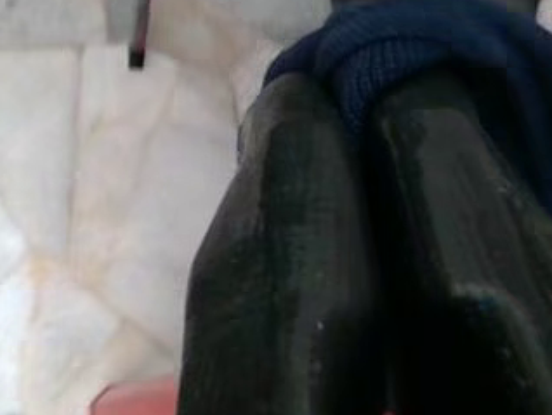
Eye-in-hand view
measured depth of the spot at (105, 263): 927mm
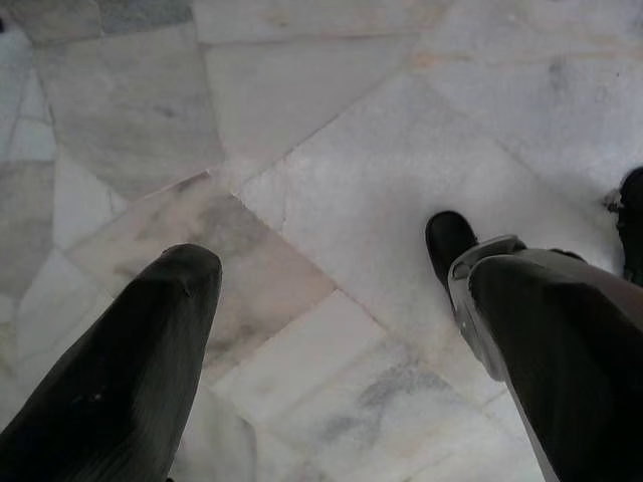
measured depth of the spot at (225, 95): 646mm
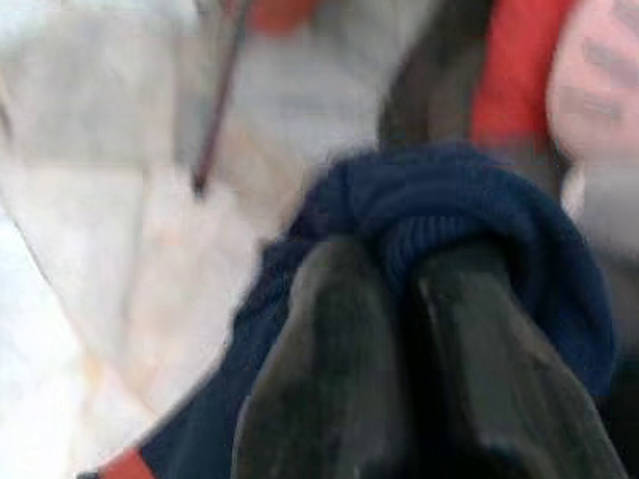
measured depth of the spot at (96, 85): 1109mm
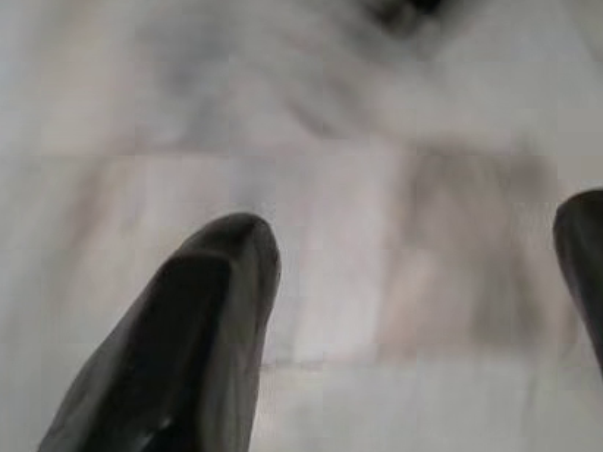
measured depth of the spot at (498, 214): 879mm
